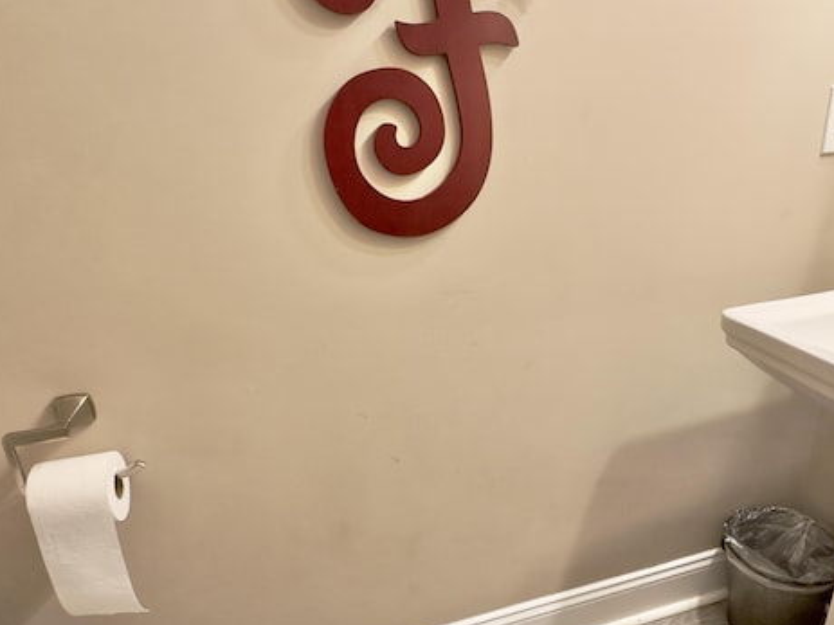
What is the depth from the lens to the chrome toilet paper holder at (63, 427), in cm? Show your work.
Edges: (7, 463), (143, 463)
Physical size parallel to the image plane ~ 19.8 cm
Apparent size = 143 - 7 = 136 px
Focal length ~ 600 px
Distance from the camera = focal length * physical size / apparent size = 600 * 19.8 / 136 = 87.4 cm
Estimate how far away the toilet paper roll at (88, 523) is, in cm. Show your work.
Edges: (74, 456), (93, 615)
Physical size parallel to the image plane ~ 22.6 cm
Apparent size = sqrt((93 - 74)**2 + (615 - 456)**2) = 160 px
Distance from the camera = focal length * physical size / apparent size = 600 * 22.6 / 160 = 84.8 cm
